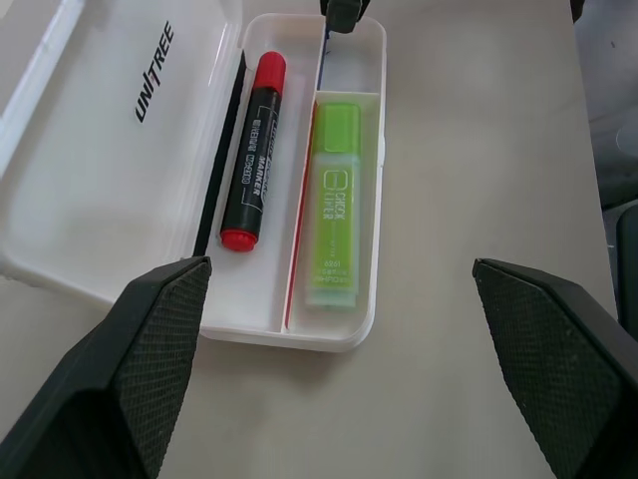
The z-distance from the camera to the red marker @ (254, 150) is 200 mm.
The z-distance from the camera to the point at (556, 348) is 69 mm.
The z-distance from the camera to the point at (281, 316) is 180 mm.
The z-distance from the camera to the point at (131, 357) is 60 mm.
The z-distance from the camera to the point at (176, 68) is 183 mm.
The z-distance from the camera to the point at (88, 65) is 127 mm.
